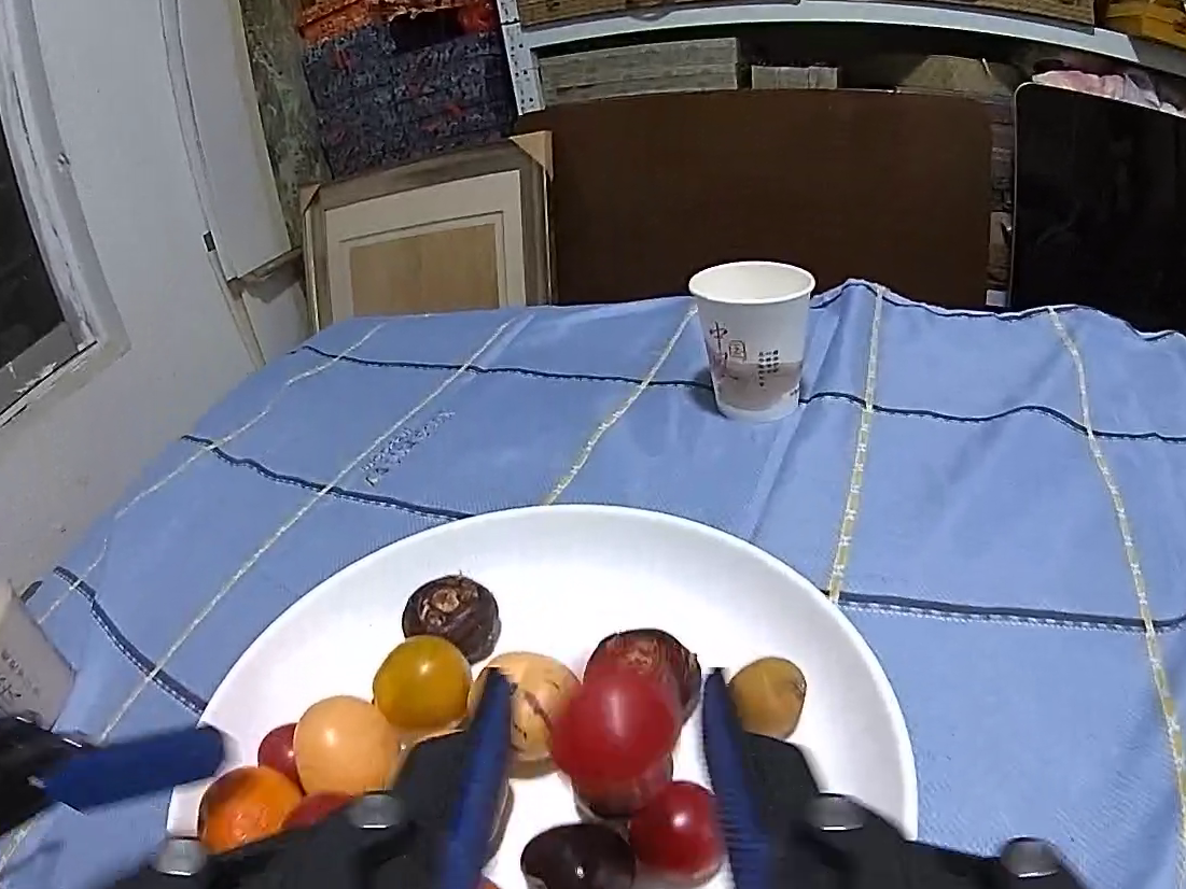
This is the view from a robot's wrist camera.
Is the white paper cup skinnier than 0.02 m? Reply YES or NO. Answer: NO.
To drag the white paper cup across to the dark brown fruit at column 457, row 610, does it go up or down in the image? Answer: Down.
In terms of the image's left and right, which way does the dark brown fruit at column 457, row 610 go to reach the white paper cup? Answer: Right.
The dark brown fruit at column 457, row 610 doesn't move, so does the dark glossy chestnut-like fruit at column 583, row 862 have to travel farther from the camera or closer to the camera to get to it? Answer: Farther.
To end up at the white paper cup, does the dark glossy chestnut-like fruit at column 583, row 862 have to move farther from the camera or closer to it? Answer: Farther.
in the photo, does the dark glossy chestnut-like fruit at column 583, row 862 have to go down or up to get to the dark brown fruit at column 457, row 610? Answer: Up.
